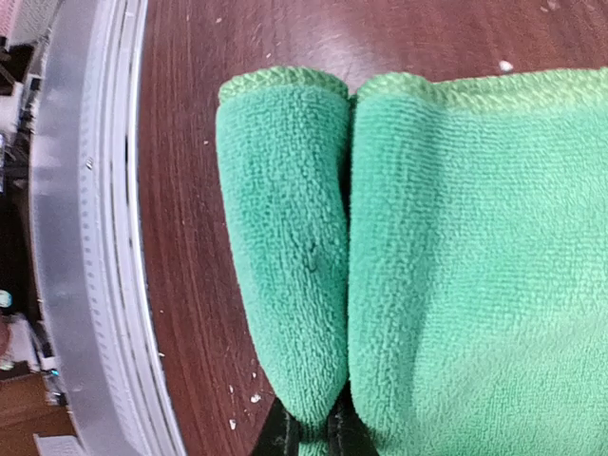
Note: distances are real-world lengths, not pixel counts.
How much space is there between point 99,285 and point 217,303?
163 millimetres

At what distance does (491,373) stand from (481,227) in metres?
0.038

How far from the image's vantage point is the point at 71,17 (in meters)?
0.339

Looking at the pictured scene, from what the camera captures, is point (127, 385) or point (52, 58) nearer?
point (127, 385)

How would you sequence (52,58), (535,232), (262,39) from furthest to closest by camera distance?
1. (52,58)
2. (262,39)
3. (535,232)

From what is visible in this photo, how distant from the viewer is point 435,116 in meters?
0.066

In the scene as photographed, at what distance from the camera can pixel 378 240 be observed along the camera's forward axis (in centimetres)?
6.7

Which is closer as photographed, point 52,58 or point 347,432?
point 347,432

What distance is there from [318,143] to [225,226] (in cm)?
8.0

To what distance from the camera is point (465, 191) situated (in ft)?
0.223

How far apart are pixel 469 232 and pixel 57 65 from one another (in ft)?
1.959

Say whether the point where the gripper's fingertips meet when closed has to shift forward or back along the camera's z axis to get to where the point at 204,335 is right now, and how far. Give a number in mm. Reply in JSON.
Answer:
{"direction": "forward", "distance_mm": 59}

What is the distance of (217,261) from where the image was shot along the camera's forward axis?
0.141 m

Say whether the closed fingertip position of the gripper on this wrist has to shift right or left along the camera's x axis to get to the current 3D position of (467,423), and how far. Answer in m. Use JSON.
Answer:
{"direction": "right", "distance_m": 0.041}

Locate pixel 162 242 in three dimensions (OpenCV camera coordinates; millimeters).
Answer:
(-82, 9, 168)

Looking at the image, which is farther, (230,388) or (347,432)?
(230,388)

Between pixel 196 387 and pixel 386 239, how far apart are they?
154 mm

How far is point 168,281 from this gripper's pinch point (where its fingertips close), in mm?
113

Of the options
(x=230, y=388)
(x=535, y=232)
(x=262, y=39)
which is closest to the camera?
(x=535, y=232)

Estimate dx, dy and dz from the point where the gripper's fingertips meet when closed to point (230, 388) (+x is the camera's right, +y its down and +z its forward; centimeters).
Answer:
(-4.1, 2.6, 5.2)

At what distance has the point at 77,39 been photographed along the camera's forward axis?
294 millimetres

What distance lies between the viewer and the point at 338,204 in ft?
0.230

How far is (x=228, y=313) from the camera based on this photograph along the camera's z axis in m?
0.139

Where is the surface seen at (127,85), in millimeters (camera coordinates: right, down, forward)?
(-130, -101, 192)

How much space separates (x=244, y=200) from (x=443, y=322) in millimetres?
54

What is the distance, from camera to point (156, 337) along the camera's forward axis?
0.183 m

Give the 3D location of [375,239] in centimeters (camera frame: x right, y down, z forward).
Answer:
(1.4, 0.3, 6.7)
